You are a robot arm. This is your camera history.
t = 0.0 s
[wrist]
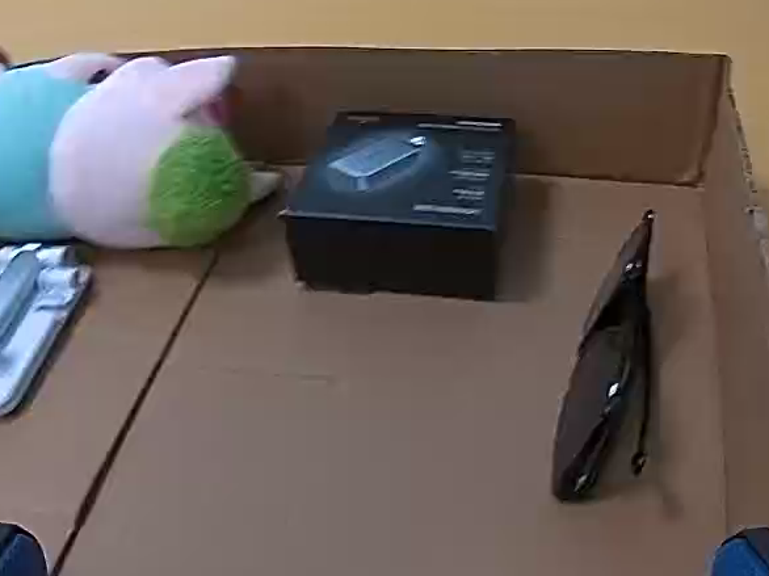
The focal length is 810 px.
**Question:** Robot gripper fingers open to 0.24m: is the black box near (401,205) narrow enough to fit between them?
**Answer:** yes

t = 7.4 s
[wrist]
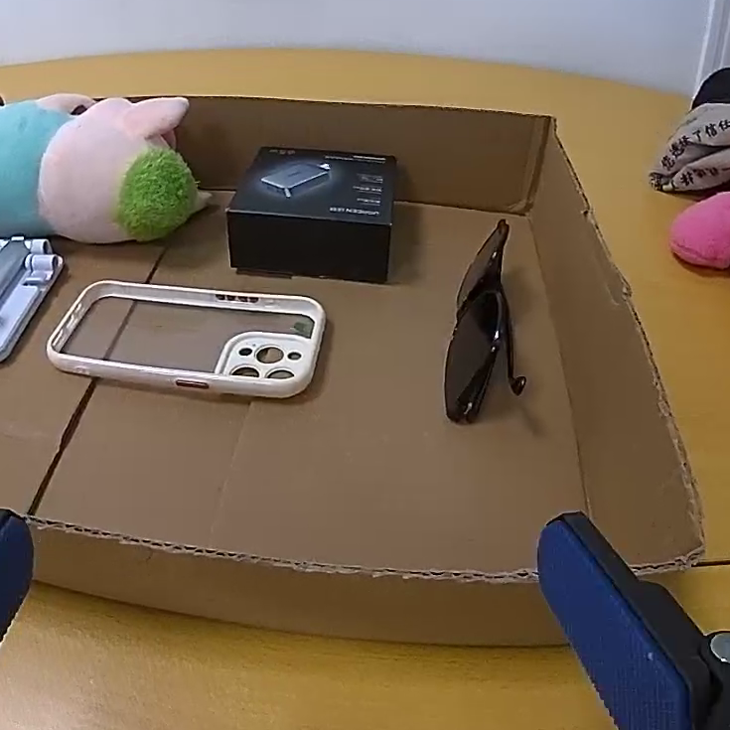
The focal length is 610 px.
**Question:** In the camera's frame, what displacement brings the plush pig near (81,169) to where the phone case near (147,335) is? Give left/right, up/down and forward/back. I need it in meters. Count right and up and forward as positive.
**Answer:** (+0.049, -0.105, -0.015)

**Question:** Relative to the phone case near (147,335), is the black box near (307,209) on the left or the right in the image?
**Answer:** right

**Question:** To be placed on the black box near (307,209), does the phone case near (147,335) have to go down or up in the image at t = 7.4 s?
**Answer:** up

